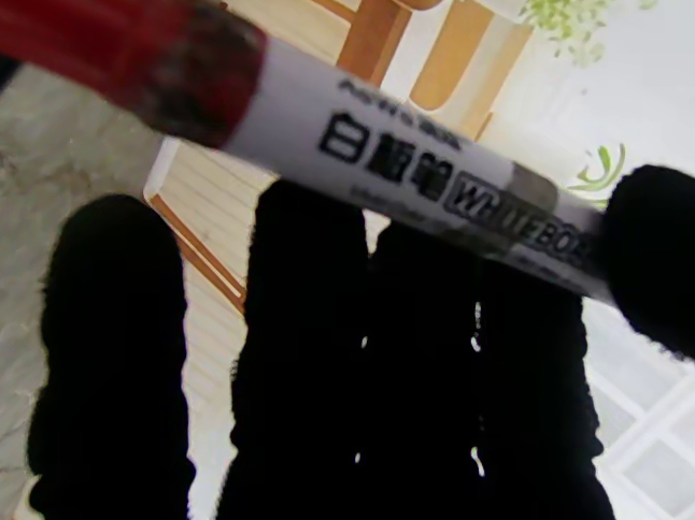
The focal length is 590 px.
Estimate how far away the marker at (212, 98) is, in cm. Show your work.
Real span ≈ 1.2 cm
Endpoints: (194, 141), (245, 21)
Apparent span = √((245 - 194)² + (141 - 21)²) = 130 px
Distance from the camera = focal length · real span / apparent span = 590 · 1.2 / 130 = 5.4 cm
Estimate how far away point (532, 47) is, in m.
0.293
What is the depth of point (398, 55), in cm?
32.4
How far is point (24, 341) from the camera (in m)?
0.355
